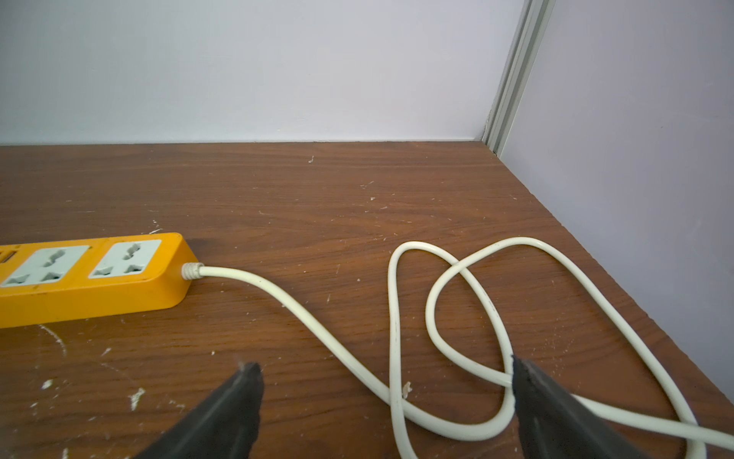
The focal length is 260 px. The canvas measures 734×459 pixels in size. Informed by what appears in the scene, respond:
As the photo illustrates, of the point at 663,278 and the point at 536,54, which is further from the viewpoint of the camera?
the point at 536,54

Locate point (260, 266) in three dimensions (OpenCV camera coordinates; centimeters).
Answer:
(-11.0, 3.0, 23.8)

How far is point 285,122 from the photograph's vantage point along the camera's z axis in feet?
1.40

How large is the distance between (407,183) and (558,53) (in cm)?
25.3

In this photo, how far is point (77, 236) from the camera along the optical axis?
26.1cm

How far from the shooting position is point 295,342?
186mm

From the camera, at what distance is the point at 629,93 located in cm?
27.6

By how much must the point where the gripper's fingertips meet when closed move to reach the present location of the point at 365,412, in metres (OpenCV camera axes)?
(-0.009, 0.052, 0.061)

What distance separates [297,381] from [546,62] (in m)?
0.47

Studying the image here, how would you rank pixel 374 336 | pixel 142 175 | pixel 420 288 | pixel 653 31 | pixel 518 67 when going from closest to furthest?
pixel 374 336
pixel 420 288
pixel 653 31
pixel 142 175
pixel 518 67

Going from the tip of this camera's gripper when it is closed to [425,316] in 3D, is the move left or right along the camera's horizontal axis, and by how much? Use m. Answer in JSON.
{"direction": "right", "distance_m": 0.035}

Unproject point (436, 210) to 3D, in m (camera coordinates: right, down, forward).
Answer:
(0.069, -0.024, 0.315)

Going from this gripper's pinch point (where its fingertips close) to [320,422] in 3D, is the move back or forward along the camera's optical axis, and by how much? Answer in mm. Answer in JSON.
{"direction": "forward", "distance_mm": 57}

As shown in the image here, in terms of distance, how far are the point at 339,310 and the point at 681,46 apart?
371mm

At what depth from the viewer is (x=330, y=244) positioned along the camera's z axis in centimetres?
26.3

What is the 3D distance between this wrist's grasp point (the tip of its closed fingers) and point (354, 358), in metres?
0.09

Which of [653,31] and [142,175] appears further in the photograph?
[142,175]

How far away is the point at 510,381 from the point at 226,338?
19.9cm

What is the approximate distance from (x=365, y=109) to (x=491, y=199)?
9.65 inches

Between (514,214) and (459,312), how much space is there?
0.17 metres

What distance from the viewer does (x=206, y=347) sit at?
7.18 inches

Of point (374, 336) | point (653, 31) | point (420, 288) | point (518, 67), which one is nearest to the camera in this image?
point (374, 336)

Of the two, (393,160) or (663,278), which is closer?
(663,278)

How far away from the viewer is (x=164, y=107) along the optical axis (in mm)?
392

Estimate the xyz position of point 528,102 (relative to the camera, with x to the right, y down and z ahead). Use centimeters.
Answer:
(23.0, -18.7, 39.9)

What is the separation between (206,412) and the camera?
78 mm

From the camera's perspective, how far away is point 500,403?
16.5 centimetres
